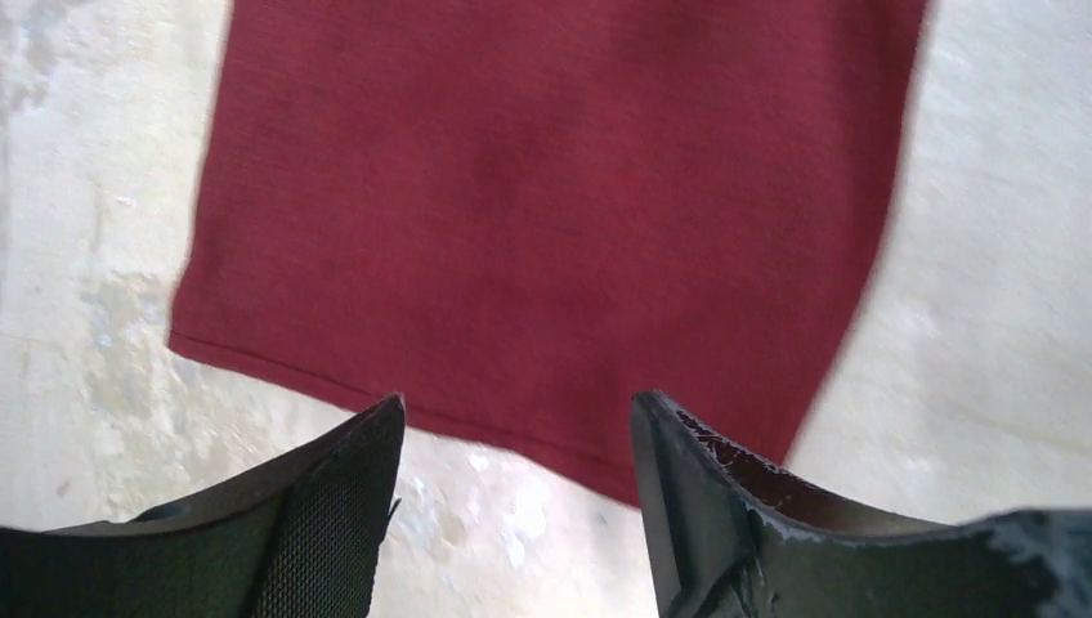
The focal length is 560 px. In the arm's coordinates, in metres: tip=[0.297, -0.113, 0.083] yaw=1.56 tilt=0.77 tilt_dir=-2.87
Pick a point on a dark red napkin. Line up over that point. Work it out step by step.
Dark red napkin: pixel (544, 200)
Going straight down, the gripper lands at: (579, 362)
Offset right in the image ≈ -0.014 m
Offset up in the image ≈ 0.062 m
Image right, in the arm's axes = (cos(yaw), sin(yaw)) = (cos(1.56), sin(1.56)) = (0.011, 1.000)
Image up, in the arm's axes = (-sin(yaw), cos(yaw)) = (-1.000, 0.011)
Move = offset right × image right + offset up × image up = -0.014 × (0.011, 1.000) + 0.062 × (-1.000, 0.011) = (-0.062, -0.013) m
New position = tip + move = (0.297, -0.113) + (-0.062, -0.013) = (0.235, -0.126) m
Length of the move = √((-0.062)² + (-0.013)²) = 0.063 m
Already lined up (within 0.02 m)? 0.063 ≥ 0.02, so no
